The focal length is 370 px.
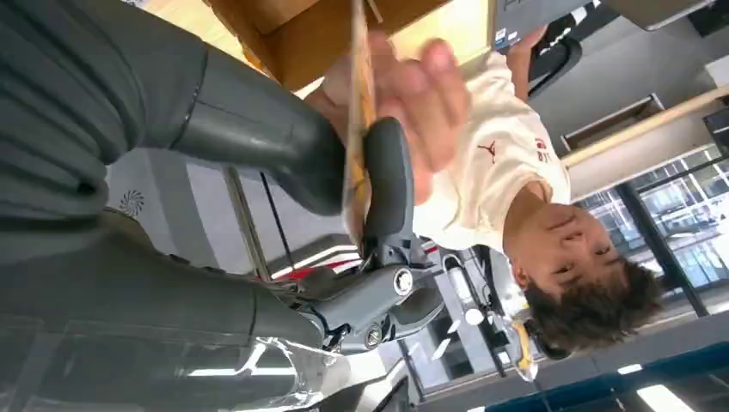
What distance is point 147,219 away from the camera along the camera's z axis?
1.166 m

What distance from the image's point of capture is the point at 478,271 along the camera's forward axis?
6.080ft

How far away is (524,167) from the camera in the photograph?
692 mm

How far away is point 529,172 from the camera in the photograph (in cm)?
69.1
